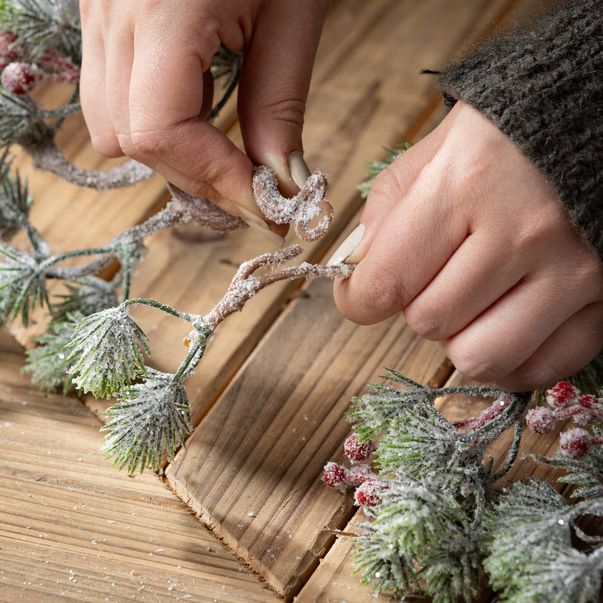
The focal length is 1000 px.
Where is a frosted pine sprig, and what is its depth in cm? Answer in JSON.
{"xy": [148, 422], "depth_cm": 34.1}
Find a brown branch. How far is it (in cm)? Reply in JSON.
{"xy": [258, 283], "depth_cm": 35.2}
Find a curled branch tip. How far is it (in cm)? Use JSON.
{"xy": [294, 204], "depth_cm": 36.9}
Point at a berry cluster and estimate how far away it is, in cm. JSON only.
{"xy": [355, 473], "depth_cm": 36.8}
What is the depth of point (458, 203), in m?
0.331
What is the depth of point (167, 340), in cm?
44.1
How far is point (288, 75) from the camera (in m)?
0.382
